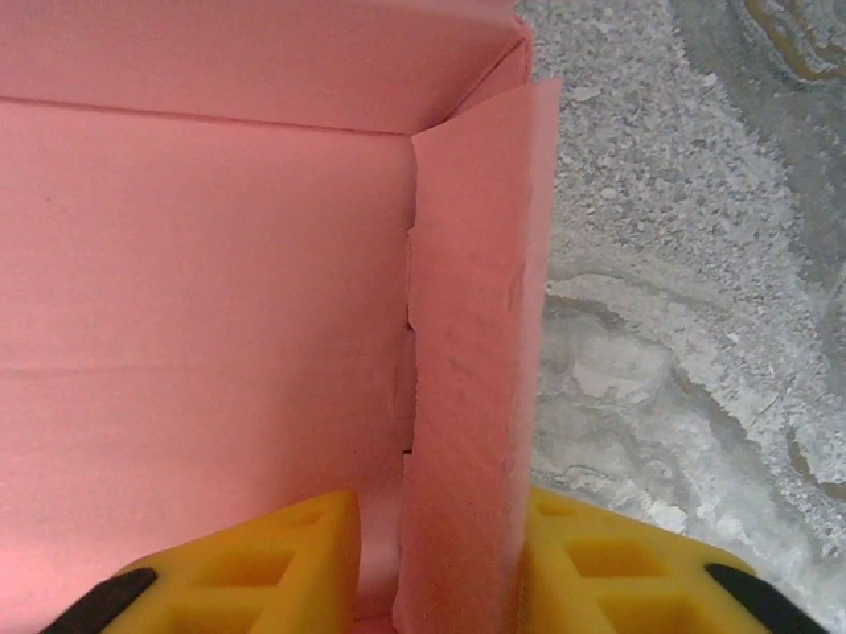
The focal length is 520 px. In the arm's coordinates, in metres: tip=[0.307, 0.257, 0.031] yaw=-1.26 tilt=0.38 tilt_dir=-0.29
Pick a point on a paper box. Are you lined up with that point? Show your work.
Paper box: pixel (274, 205)
Where the gripper would land: (430, 512)
Gap right in the picture ≈ -0.024 m
Gap up in the picture ≈ 0.056 m
Picture right, in the arm's axes = (cos(yaw), sin(yaw)) = (cos(-1.26), sin(-1.26)) = (0.306, -0.952)
Picture up, in the arm's axes = (-sin(yaw), cos(yaw)) = (0.952, 0.306)
Move = gap right × picture right + gap up × picture up = -0.024 × (0.306, -0.952) + 0.056 × (0.952, 0.306) = (0.046, 0.040) m
Goal = tip + move = (0.307, 0.257) + (0.046, 0.040) = (0.353, 0.297) m
Distance to move = √(0.046² + 0.040²) = 0.061 m
Lined up (within 0.02 m)? 0.061 ≥ 0.02, so no
